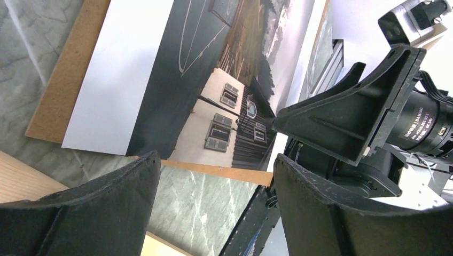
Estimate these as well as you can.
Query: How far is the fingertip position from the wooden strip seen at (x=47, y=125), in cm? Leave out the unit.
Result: 9.3
